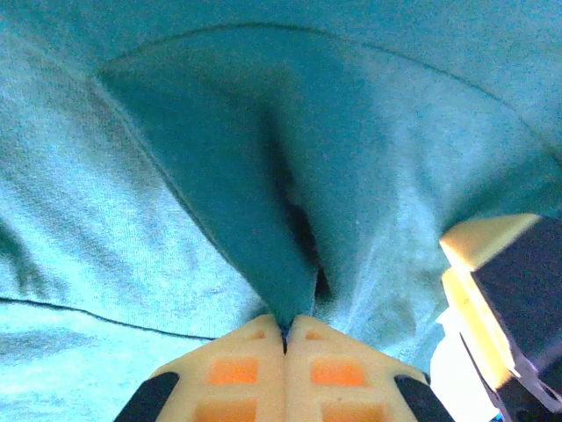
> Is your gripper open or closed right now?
My gripper is closed, with its two fingers meeting in the middle.
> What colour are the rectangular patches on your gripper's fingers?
The rectangular patches on my gripper's fingers are orange.
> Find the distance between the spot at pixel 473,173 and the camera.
0.148 metres.
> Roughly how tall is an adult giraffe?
An adult giraffe is roughly 4.5 to 5.5 metres tall.
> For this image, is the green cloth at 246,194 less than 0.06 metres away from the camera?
No.
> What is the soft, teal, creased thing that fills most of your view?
It is a piece of fabric, possibly a garment, with folds and seam lines.
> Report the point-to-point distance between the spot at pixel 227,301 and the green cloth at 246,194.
0.049 metres.
